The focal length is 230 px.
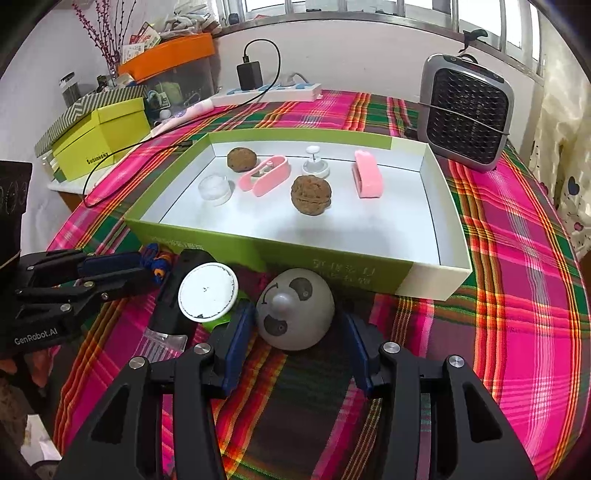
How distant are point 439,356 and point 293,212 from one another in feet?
0.475

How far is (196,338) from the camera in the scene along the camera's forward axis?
0.121 meters

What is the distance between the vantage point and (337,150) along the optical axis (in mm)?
211

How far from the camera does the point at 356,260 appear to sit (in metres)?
0.107

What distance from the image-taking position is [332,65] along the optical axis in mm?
431

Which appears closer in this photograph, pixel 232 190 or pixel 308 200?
pixel 308 200

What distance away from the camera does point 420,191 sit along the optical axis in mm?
182

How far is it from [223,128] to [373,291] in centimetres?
33.7

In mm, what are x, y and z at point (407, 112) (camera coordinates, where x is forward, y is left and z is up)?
(334, -216, 257)

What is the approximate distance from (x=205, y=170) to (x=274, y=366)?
217 mm

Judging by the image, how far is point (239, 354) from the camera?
0.279ft

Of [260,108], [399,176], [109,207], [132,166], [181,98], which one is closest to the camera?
[399,176]

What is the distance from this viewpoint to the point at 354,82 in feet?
1.470

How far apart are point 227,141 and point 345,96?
31.7 cm

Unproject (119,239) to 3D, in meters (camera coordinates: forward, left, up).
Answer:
(0.186, 0.182, 0.009)

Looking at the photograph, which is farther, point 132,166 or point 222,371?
point 132,166

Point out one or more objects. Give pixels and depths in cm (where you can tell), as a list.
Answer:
- orange bin (166, 58)
- grey fan heater (467, 121): 16.7 cm
- small white gadget (316, 162): 18.6 cm
- blue-and-orange cord knot (157, 261)
- black charger (250, 76): 37.8 cm
- green-and-white box (424, 279): 10.5 cm

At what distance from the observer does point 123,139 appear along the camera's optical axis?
13.38 inches
